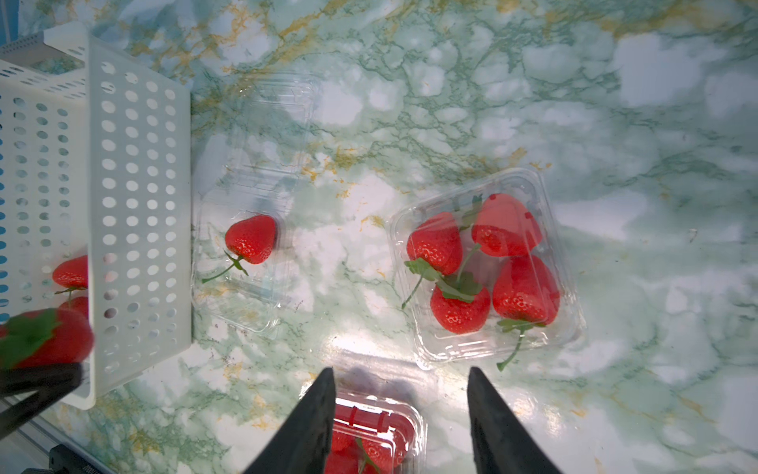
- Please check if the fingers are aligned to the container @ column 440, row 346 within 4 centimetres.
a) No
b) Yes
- a
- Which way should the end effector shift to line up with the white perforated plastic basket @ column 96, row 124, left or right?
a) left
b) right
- a
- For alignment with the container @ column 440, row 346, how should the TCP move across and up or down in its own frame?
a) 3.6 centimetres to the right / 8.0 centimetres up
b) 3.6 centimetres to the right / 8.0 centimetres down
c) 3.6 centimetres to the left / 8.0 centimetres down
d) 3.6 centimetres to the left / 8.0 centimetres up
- b
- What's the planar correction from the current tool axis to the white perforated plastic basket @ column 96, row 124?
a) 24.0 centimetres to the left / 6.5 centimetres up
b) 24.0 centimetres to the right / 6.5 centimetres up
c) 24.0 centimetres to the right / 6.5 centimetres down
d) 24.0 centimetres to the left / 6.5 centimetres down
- a
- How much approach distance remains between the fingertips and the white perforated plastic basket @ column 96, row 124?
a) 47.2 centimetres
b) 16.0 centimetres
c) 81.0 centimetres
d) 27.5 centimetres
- b
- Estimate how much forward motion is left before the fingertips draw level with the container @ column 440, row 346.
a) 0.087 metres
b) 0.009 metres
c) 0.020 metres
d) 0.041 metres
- a
